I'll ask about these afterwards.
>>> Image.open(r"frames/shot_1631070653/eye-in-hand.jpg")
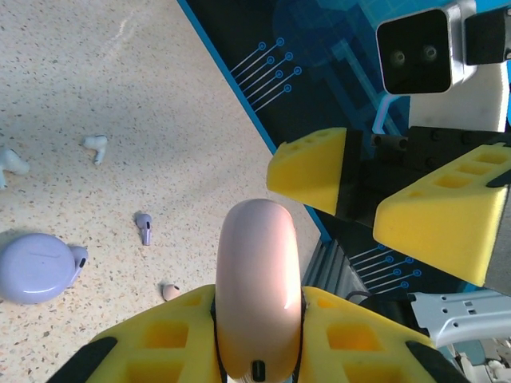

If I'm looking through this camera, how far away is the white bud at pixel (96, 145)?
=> 309 mm or so.
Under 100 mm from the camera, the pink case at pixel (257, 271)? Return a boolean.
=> true
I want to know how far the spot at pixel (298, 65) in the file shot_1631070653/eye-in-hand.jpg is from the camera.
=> Roughly 679 mm from the viewpoint.
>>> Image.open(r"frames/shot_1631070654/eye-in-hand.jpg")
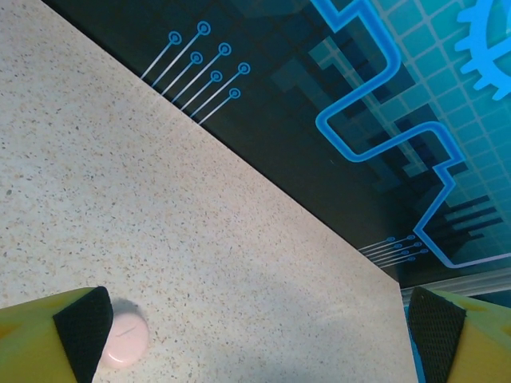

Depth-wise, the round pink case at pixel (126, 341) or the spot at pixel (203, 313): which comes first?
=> It looks like the round pink case at pixel (126, 341) is nearer.
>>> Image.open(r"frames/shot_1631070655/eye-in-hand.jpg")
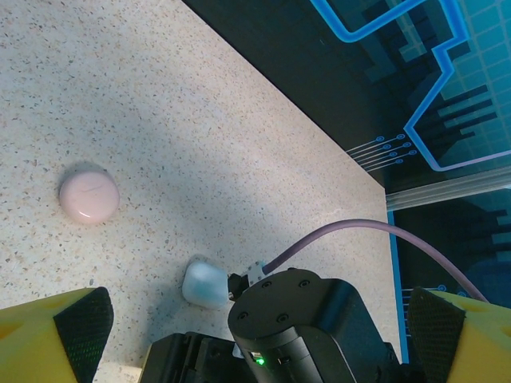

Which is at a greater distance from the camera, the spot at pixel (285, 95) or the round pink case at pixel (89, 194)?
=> Looks like the spot at pixel (285, 95).
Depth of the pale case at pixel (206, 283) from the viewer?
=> The pale case at pixel (206, 283) sits about 337 mm away.
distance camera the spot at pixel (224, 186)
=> It's about 423 mm away.
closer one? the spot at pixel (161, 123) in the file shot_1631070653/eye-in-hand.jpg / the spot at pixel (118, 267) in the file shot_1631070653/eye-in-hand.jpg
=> The spot at pixel (118, 267) in the file shot_1631070653/eye-in-hand.jpg is in front.
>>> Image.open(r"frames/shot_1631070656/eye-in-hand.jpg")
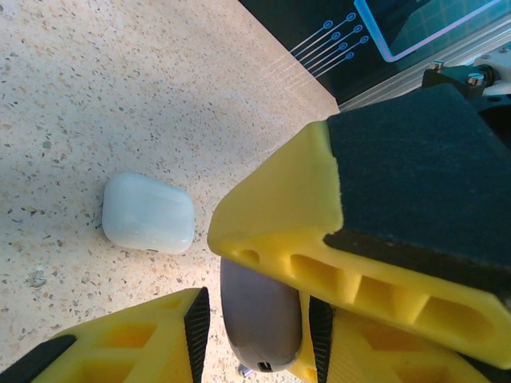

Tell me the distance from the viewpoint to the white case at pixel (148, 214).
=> Roughly 176 mm.
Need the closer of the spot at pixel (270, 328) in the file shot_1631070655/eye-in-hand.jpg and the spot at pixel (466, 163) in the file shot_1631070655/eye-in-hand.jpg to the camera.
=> Pretty sure it's the spot at pixel (270, 328) in the file shot_1631070655/eye-in-hand.jpg.
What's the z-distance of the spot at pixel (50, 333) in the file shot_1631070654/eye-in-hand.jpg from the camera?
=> The camera is 70 mm from the spot at pixel (50, 333) in the file shot_1631070654/eye-in-hand.jpg.
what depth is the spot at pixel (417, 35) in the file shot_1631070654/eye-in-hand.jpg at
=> Estimated at 385 mm.
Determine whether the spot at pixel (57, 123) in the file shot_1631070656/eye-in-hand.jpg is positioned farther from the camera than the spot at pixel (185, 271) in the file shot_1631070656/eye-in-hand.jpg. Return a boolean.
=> false
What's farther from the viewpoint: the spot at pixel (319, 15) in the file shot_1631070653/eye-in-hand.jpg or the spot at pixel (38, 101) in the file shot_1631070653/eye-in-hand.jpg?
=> The spot at pixel (319, 15) in the file shot_1631070653/eye-in-hand.jpg is farther.
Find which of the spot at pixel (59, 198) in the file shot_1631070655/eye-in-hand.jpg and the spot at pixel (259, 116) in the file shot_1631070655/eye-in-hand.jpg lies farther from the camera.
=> The spot at pixel (259, 116) in the file shot_1631070655/eye-in-hand.jpg sits farther back.
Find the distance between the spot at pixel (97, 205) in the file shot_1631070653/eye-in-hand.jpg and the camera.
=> Somewhere near 290 mm.
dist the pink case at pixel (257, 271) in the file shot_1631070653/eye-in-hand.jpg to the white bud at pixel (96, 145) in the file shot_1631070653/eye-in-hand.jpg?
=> I get 297 mm.
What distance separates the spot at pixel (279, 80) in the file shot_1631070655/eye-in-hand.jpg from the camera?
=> Looks like 579 mm.
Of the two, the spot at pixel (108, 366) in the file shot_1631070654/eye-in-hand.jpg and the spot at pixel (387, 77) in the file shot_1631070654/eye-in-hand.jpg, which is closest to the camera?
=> The spot at pixel (108, 366) in the file shot_1631070654/eye-in-hand.jpg sits closer.
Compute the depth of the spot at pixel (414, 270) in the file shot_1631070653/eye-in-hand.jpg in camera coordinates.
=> Approximately 706 mm.
